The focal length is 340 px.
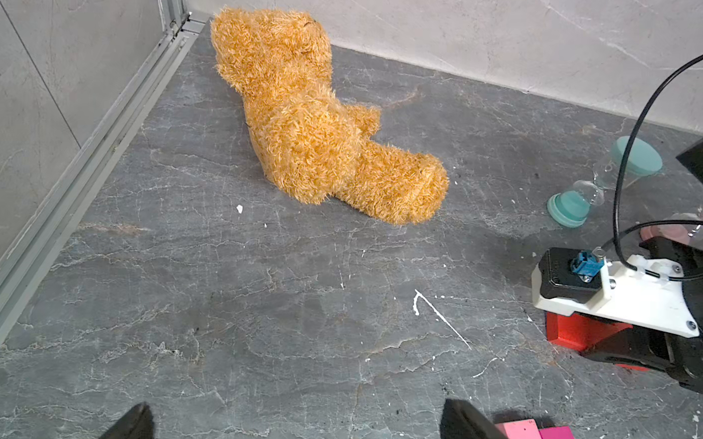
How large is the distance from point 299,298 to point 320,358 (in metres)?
0.054

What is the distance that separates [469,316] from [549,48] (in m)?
0.423

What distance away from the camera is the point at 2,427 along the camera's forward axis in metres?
0.200

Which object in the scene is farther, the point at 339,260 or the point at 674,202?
the point at 674,202

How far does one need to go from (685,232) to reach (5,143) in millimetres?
610

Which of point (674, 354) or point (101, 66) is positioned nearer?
point (674, 354)

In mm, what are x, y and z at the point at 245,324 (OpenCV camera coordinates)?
(-95, 88, 284)

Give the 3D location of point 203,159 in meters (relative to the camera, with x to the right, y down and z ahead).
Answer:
(-0.172, -0.064, 0.367)

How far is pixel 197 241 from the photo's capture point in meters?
0.313

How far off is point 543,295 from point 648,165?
0.613 ft

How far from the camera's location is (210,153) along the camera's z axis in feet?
1.227

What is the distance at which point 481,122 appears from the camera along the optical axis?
1.667ft

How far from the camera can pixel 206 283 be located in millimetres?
293

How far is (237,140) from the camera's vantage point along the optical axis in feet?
1.291

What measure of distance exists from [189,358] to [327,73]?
31.4cm

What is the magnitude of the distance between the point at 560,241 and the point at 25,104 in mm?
599

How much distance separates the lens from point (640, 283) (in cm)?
27.6

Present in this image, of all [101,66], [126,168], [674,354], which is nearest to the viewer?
[674,354]

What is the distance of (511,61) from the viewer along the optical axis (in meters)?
0.574

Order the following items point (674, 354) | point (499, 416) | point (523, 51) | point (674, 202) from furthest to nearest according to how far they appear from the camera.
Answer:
point (523, 51) → point (674, 202) → point (499, 416) → point (674, 354)

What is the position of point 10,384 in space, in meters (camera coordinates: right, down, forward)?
(-0.261, 0.119, 0.214)

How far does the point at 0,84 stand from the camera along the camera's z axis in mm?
273

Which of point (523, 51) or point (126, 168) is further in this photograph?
point (523, 51)
